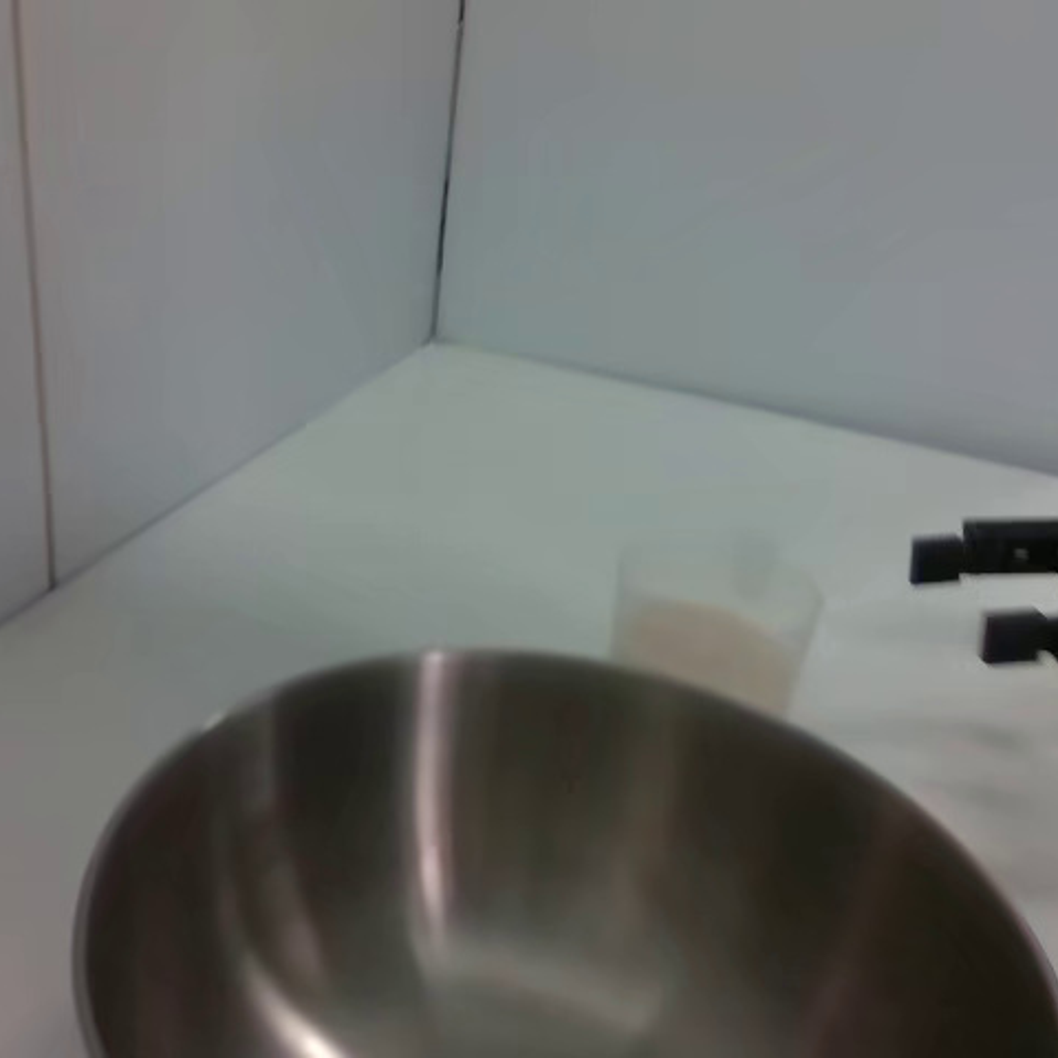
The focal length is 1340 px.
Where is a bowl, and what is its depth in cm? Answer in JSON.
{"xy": [556, 882], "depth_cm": 41.3}
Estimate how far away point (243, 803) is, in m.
0.37
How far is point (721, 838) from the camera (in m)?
0.40
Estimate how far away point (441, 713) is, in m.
0.41
